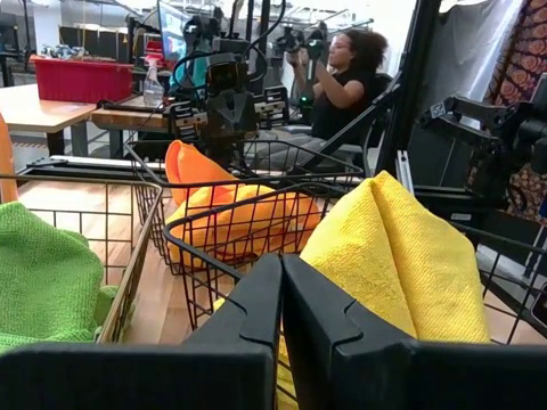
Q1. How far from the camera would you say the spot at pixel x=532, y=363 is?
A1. Depth: 37 mm.

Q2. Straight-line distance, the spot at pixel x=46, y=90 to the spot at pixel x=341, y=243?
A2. The distance is about 2217 mm.

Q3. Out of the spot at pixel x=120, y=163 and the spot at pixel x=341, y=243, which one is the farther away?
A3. The spot at pixel x=120, y=163 lies farther out.

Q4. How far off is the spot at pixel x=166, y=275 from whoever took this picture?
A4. Its depth is about 443 mm.

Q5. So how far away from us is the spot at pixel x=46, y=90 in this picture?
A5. It's 1946 mm away.

